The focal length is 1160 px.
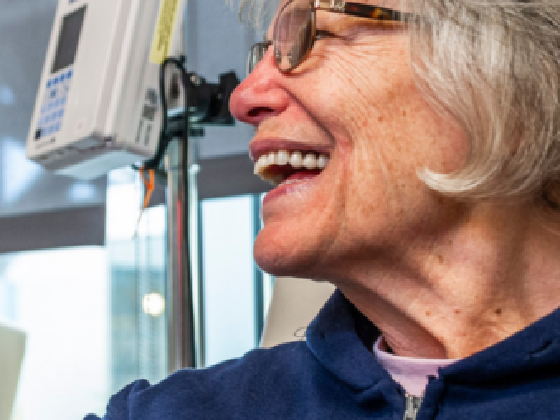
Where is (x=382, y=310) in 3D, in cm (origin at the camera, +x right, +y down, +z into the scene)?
(9, 9, 108)

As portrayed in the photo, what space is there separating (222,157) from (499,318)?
1.13m

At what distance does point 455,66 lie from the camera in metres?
1.00

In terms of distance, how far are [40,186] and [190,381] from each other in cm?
140

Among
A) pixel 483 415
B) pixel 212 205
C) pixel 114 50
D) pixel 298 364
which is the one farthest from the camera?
pixel 212 205

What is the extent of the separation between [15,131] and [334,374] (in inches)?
61.9

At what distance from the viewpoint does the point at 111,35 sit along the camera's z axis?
167 cm

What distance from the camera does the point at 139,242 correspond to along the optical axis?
2200 millimetres

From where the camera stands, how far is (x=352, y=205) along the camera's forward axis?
1.02m

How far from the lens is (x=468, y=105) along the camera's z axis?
1001 millimetres

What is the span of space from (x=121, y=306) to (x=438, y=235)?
144 centimetres

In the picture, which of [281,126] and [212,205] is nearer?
[281,126]

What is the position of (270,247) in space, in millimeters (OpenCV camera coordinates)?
(-9, 33, 1031)

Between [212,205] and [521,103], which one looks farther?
[212,205]

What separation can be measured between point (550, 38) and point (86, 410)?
1.65 metres

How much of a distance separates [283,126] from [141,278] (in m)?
1.21

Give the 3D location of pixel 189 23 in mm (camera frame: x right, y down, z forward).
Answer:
(-172, -351, 2179)

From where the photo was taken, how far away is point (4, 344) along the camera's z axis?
234 cm

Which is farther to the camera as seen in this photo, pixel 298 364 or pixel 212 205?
pixel 212 205

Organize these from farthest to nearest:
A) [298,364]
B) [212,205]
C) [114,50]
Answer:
[212,205]
[114,50]
[298,364]

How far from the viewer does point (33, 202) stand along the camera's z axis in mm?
2427

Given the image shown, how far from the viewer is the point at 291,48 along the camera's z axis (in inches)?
42.6

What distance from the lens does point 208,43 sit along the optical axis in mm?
2171
